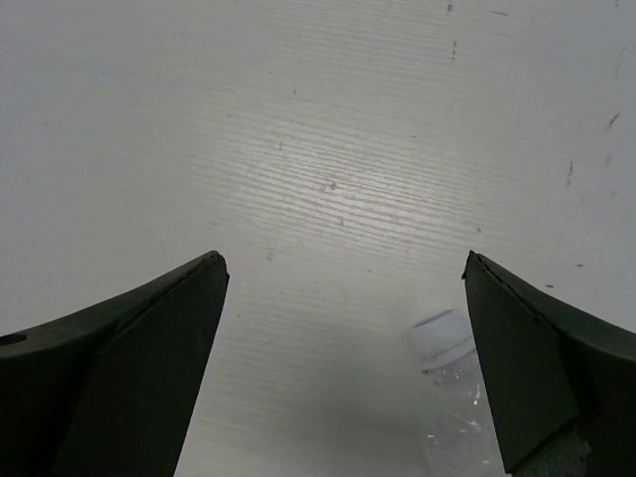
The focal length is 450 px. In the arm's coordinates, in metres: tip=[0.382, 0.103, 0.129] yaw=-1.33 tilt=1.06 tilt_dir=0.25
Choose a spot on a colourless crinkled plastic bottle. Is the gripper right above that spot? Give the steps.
Colourless crinkled plastic bottle: pixel (458, 429)
Spot straight below the gripper: (359, 276)
Gap right in the picture ≈ 0.049 m
Gap up in the picture ≈ -0.073 m
Picture right, in the arm's axes = (cos(yaw), sin(yaw)) = (cos(-1.33), sin(-1.33)) = (0.238, -0.971)
Picture up, in the arm's axes = (-sin(yaw), cos(yaw)) = (0.971, 0.238)
Move = gap right · picture right + gap up · picture up = 0.049 · (0.238, -0.971) + (-0.073) · (0.971, 0.238) = (-0.059, -0.065) m
Goal = tip + move = (0.382, 0.103) + (-0.059, -0.065) = (0.323, 0.038) m
Distance to move = √((-0.059)² + (-0.065)²) = 0.088 m
Lined up (within 0.02 m)? 0.088 ≥ 0.02, so no
